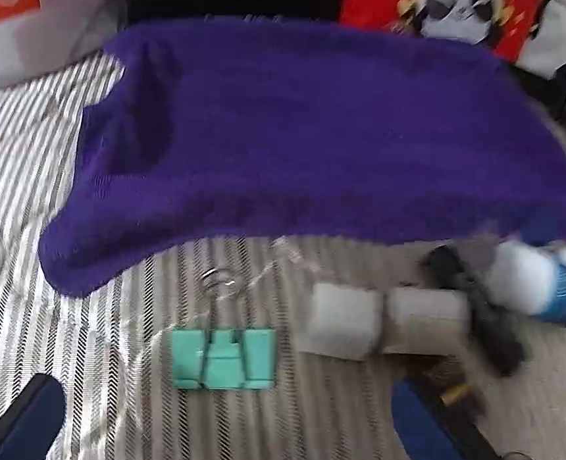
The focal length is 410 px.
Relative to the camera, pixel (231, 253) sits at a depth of 20 cm.
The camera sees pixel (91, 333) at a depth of 17 cm.
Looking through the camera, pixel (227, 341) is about 16 cm away.
